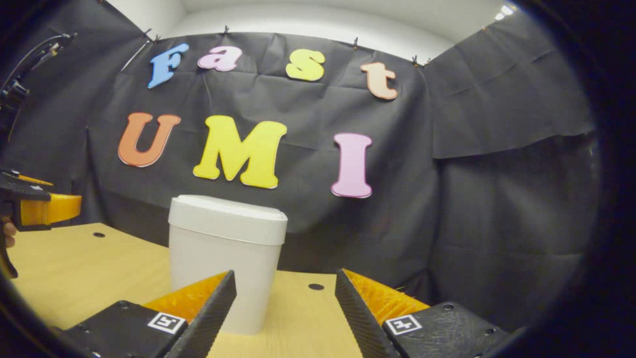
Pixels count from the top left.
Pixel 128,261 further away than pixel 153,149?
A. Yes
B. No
B.

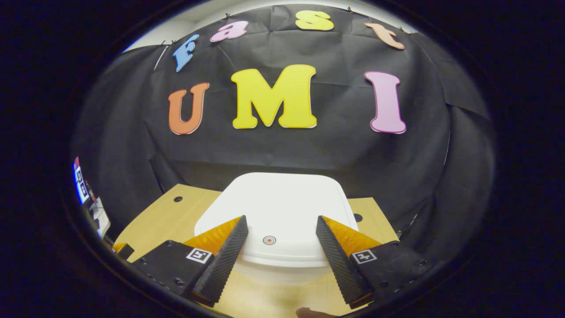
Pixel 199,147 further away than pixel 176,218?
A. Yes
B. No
A.

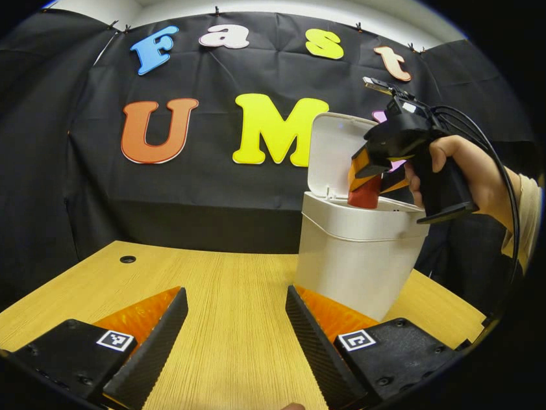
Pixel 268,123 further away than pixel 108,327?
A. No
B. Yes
B.

